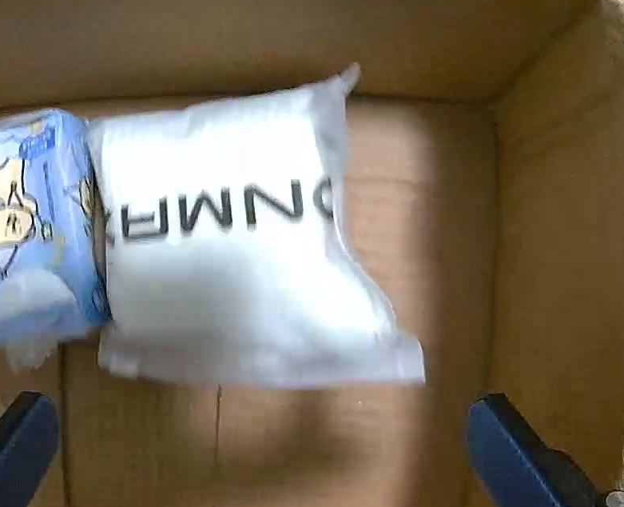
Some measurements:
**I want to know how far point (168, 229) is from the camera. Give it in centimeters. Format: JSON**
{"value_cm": 15.8}

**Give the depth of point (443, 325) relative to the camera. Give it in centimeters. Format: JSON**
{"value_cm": 21.5}

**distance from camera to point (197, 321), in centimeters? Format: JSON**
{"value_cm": 16.2}

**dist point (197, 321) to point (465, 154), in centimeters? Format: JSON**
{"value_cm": 13.7}

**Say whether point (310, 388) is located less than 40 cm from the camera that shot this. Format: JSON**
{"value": true}

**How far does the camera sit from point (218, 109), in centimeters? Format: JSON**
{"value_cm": 16.7}

